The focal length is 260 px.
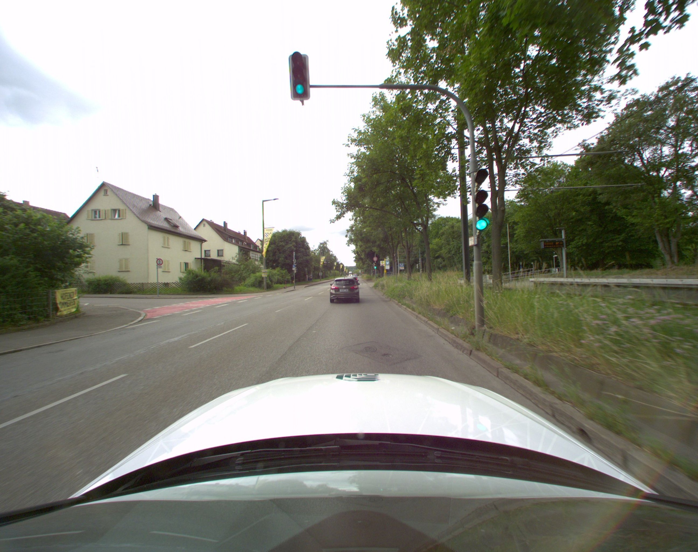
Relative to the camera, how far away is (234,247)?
4705cm

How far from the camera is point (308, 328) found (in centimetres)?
776

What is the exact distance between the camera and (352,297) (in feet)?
48.4

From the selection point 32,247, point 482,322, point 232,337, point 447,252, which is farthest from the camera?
point 447,252

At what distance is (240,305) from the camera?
1619 centimetres

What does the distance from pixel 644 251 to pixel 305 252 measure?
4290 cm

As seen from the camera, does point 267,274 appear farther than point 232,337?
Yes

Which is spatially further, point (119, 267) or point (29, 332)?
point (119, 267)

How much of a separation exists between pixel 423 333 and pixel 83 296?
15717 mm

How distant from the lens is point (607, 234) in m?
22.4

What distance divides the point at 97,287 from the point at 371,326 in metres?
28.0

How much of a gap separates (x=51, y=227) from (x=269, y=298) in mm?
12758

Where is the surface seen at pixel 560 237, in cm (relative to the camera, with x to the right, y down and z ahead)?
(1974, -352, 2496)

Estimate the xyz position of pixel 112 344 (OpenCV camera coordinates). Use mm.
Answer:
(-6349, 1818, 6866)

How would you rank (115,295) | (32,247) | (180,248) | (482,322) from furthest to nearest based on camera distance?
(180,248) > (115,295) > (32,247) > (482,322)

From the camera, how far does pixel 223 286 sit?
26986mm

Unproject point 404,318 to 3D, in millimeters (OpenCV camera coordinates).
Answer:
(1814, 1550, 9330)

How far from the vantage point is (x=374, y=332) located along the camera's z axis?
23.2ft

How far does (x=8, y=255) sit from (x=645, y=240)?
36915 millimetres

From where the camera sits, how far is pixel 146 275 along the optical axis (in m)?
28.4

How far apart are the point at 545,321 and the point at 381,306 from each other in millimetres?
9430

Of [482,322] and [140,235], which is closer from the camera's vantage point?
[482,322]

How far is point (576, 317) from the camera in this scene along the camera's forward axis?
11.4 feet
